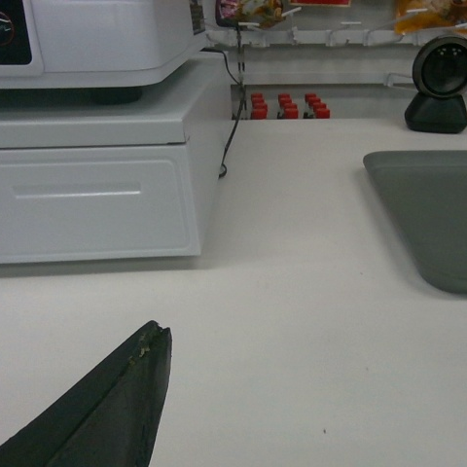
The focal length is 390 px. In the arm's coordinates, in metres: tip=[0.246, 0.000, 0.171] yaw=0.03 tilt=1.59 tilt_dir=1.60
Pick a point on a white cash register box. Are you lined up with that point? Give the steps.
White cash register box: pixel (78, 179)
Spot straight below the gripper: below the image
Error right in the image ≈ -0.137 m
Error up in the image ≈ 0.154 m
Image right, in the arm's axes = (cos(yaw), sin(yaw)) = (cos(0.03), sin(0.03)) = (1.000, 0.030)
Image up, in the arm's axes = (-sin(yaw), cos(yaw)) = (-0.030, 1.000)
Move = error right × image right + error up × image up = -0.137 × (1.000, 0.030) + 0.154 × (-0.030, 1.000) = (-0.142, 0.150) m
Goal = tip + move = (0.246, 0.000) + (-0.142, 0.150) = (0.104, 0.150) m
Length of the move = √((-0.142)² + 0.150²) = 0.207 m
Lined up (within 0.02 m)? 0.207 ≥ 0.02, so no
